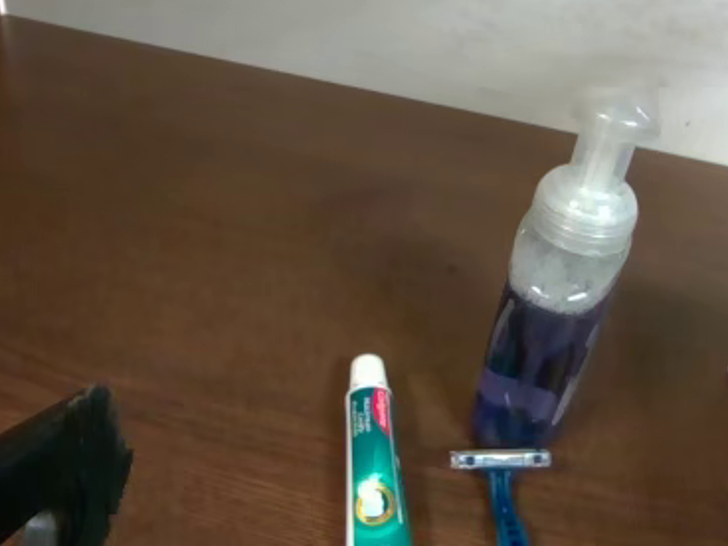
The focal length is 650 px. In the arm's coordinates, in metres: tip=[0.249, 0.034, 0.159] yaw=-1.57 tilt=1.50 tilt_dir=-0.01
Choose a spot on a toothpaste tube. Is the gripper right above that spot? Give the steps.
Toothpaste tube: pixel (364, 499)
Where the gripper would land: below the image
Gap right in the image ≈ -0.003 m
Gap up in the image ≈ 0.089 m
Image right, in the arm's axes = (cos(yaw), sin(yaw)) = (cos(-1.57), sin(-1.57)) = (0.001, -1.000)
Image up, in the arm's axes = (-sin(yaw), cos(yaw)) = (1.000, 0.001)
Move = gap right × image right + gap up × image up = -0.003 × (0.001, -1.000) + 0.089 × (1.000, 0.001) = (0.089, 0.003) m
Target = tip + move = (0.249, 0.034) + (0.089, 0.003) = (0.338, 0.037) m
Length of the move = √(0.089² + 0.003²) = 0.089 m
Lined up (within 0.02 m)? 0.089 ≥ 0.02, so no
